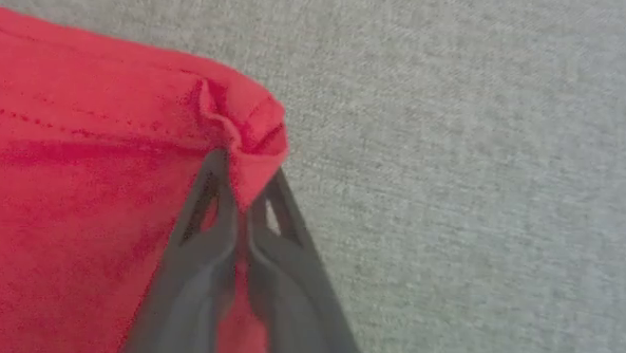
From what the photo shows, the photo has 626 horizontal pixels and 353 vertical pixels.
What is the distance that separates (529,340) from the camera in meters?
0.162

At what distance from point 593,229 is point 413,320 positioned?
0.210 feet

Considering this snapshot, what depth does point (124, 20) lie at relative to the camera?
138 mm

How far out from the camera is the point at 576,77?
180 mm

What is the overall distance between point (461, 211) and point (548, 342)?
4.3cm

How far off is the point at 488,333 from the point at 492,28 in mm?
91

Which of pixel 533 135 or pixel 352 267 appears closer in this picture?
pixel 352 267

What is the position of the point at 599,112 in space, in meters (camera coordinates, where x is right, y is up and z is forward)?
(0.089, 0.021, 0.180)

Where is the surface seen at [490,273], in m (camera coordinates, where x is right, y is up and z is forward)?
(0.049, -0.026, 0.160)

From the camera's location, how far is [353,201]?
0.150 m

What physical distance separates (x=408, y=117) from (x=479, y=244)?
0.133 ft

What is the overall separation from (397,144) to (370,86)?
1.9 cm

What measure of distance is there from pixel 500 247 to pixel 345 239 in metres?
0.046

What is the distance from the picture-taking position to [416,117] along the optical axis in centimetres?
16.0

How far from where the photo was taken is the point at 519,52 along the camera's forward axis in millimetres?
175

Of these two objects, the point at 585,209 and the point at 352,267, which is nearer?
the point at 352,267

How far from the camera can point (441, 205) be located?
0.158 metres

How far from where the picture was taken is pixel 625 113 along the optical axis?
0.184 m

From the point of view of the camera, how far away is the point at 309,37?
15.2 cm

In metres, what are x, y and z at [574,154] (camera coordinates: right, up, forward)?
(0.079, 0.007, 0.175)
